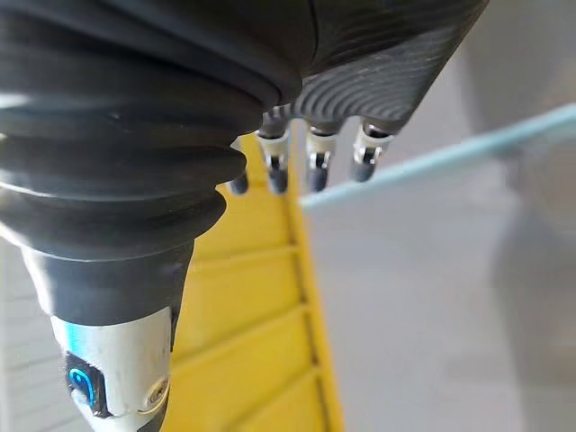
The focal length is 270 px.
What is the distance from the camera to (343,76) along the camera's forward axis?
0.073m

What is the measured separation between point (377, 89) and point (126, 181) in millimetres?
72

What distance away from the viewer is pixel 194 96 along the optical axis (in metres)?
0.051

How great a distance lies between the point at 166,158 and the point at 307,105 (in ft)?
0.183

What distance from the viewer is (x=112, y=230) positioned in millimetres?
53

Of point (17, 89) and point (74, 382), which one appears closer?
point (17, 89)

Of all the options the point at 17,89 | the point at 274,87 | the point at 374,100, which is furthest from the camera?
the point at 374,100

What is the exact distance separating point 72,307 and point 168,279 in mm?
19

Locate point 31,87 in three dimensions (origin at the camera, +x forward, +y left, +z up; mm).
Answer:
(40, 37, 20)

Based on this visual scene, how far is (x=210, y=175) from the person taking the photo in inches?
2.47

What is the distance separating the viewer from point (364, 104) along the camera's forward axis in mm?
88

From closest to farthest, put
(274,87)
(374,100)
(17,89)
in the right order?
(17,89), (274,87), (374,100)

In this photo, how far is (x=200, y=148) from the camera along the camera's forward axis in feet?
0.195

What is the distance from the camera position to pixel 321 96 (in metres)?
0.084

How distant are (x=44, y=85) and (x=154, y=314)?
5.0 centimetres

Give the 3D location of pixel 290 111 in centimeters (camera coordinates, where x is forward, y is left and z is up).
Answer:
(9.6, -0.3, 4.1)

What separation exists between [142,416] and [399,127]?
139 millimetres

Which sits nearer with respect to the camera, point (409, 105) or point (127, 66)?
point (127, 66)

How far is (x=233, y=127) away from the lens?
0.063m

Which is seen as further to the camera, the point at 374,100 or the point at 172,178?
the point at 374,100

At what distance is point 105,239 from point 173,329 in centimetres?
3.6

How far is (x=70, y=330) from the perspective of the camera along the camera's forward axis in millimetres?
60

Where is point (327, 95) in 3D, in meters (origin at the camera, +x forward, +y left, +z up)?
(0.082, -0.014, 0.039)
